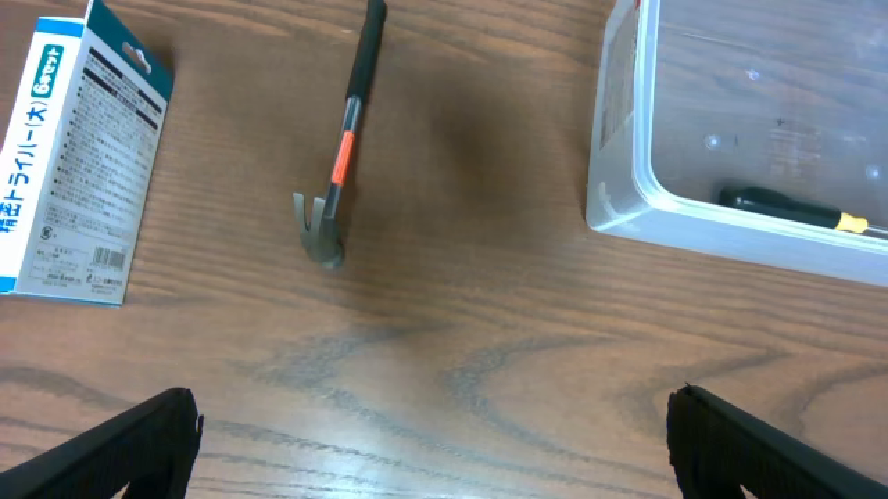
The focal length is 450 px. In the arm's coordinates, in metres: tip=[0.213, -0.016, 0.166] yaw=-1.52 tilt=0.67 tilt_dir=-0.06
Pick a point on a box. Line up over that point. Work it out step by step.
Box: at (78, 153)
Going straight down, the gripper lands at: (418, 368)
Error right in the picture ≈ -0.171 m
Error up in the picture ≈ 0.104 m
Picture right, in the arm's axes = (cos(yaw), sin(yaw)) = (cos(-1.52), sin(-1.52)) = (0.051, -0.999)
Picture up, in the arm's axes = (-sin(yaw), cos(yaw)) = (0.999, 0.051)
Move = error right × picture right + error up × picture up = -0.171 × (0.051, -0.999) + 0.104 × (0.999, 0.051) = (0.095, 0.176) m
Target = tip + move = (0.213, -0.016) + (0.095, 0.176) = (0.308, 0.160) m
Distance to move = √(0.095² + 0.176²) = 0.200 m
Lined up already (within 0.02 m)? 0.200 ≥ 0.02, so no
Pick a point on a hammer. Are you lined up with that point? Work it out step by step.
Hammer: at (319, 229)
Going straight down, the gripper lands at: (418, 368)
Error right in the picture ≈ -0.059 m
Error up in the picture ≈ 0.078 m
Picture right, in the arm's axes = (cos(yaw), sin(yaw)) = (cos(-1.52), sin(-1.52)) = (0.051, -0.999)
Picture up, in the arm's axes = (-sin(yaw), cos(yaw)) = (0.999, 0.051)
Move = error right × picture right + error up × picture up = -0.059 × (0.051, -0.999) + 0.078 × (0.999, 0.051) = (0.075, 0.063) m
Target = tip + move = (0.213, -0.016) + (0.075, 0.063) = (0.288, 0.047) m
Distance to move = √(0.075² + 0.063²) = 0.098 m
Lined up (within 0.02 m)? 0.098 ≥ 0.02, so no
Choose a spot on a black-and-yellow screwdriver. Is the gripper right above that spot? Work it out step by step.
Black-and-yellow screwdriver: at (756, 200)
Going straight down, the gripper lands at: (418, 368)
Error right in the picture ≈ 0.225 m
Error up in the picture ≈ 0.112 m
Picture right, in the arm's axes = (cos(yaw), sin(yaw)) = (cos(-1.52), sin(-1.52)) = (0.051, -0.999)
Picture up, in the arm's axes = (-sin(yaw), cos(yaw)) = (0.999, 0.051)
Move = error right × picture right + error up × picture up = 0.225 × (0.051, -0.999) + 0.112 × (0.999, 0.051) = (0.123, -0.219) m
Target = tip + move = (0.213, -0.016) + (0.123, -0.219) = (0.336, -0.235) m
Distance to move = √(0.123² + (-0.219)²) = 0.251 m
Lined up (within 0.02 m)? 0.251 ≥ 0.02, so no
